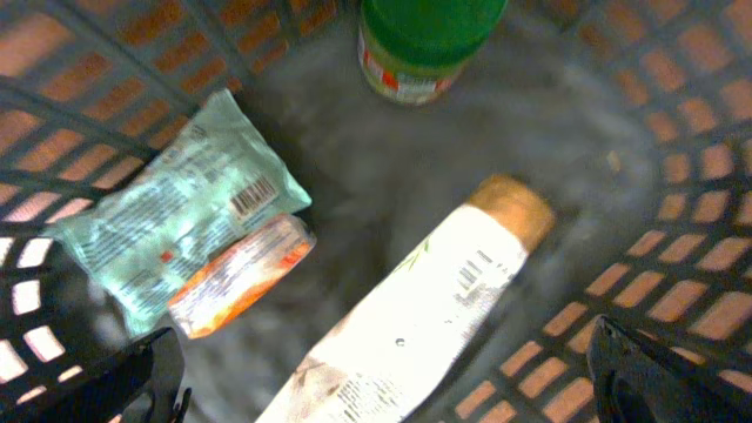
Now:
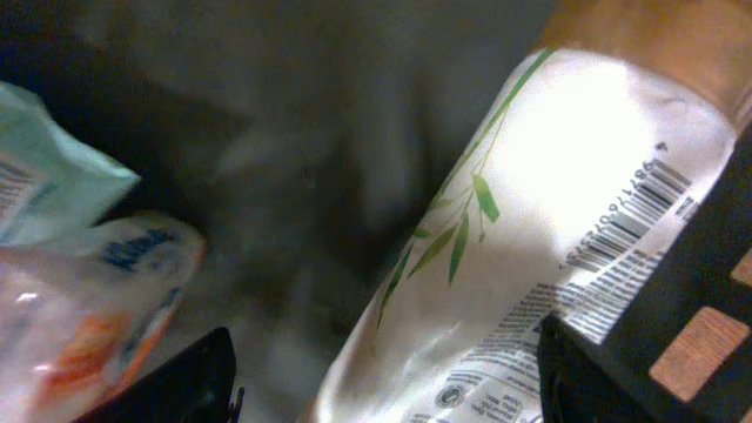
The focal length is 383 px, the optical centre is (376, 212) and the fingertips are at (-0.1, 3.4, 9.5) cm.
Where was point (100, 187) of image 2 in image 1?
[295, 203]
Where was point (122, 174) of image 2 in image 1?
[306, 201]
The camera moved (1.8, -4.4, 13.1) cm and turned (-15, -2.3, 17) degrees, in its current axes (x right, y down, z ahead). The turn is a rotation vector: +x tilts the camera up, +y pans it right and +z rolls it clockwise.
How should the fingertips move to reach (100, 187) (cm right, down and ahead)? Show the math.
In image 1: (295, 203)
Lens distortion: small
Without the rotation = (295, 203) rotated by (15, 2.3, -17) degrees = (294, 125)
Shift in x = 294 - 100 = 194 px
Pixels from centre = 294 - 376 = -82 px
Depth = (focal length * move right - pixels from centre * move ahead) / shift = (383 * 1.8 - (-82) * 13.1) / 194 = (689.4 - (-1074.2)) / 194 = 1763.6 / 194 = 9.1 cm
Right of the camera = (x - centre x) * depth / focal length = (100 - 376) * 9.1 / 383 = -6.6 cm
Down from the camera = (y - centre y) * depth / focal length = (187 - 212) * 9.1 / 383 = -0.6 cm
Offset = (right, down, depth) - fingertips = (-6.6, -0.6, 9.1) - (-0.1, 3.4, 9.5) = (-6.5, -4.0, -0.4) cm
Between the fingers? no
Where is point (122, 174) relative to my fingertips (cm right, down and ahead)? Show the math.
In image 1: (306, 201)
Lens distortion: small
Without the rotation = (306, 201) rotated by (15, 2.3, -17) degrees = (304, 119)
Shift in x = 304 - 122 = 182 px
Pixels from centre = 304 - 376 = -72 px
Depth = (focal length * move right - pixels from centre * move ahead) / shift = (383 * 1.8 - (-72) * 13.1) / 182 = (689.4 - (-943.2)) / 182 = 1632.6 / 182 = 9.0 cm
Right of the camera = (x - centre x) * depth / focal length = (122 - 376) * 9.0 / 383 = -6.0 cm
Down from the camera = (y - centre y) * depth / focal length = (174 - 212) * 9.0 / 383 = -0.9 cm
Offset = (right, down, depth) - fingertips = (-6.0, -0.9, 9.0) - (-0.1, 3.4, 9.5) = (-5.9, -4.3, -0.5) cm
Between the fingers? no
